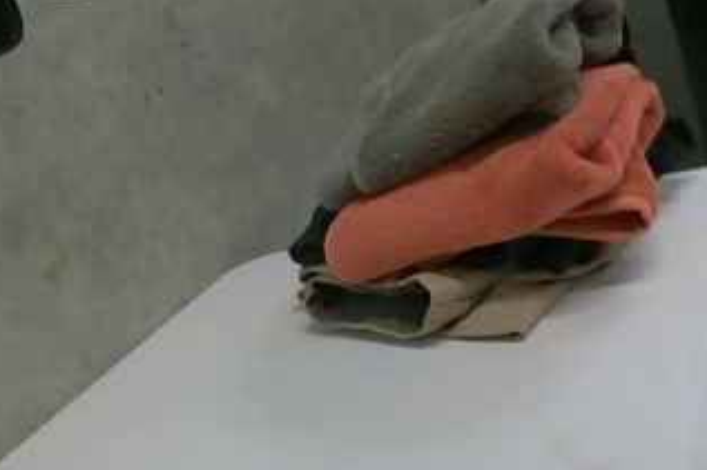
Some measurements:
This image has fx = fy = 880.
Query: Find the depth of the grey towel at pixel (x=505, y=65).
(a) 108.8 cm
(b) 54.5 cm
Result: b
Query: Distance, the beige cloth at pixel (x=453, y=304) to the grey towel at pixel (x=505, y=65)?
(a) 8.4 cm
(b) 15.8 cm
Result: b
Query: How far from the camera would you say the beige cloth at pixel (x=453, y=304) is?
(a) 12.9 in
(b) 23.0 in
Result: b
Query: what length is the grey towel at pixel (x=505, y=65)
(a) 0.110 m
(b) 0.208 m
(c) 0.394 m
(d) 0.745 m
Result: b
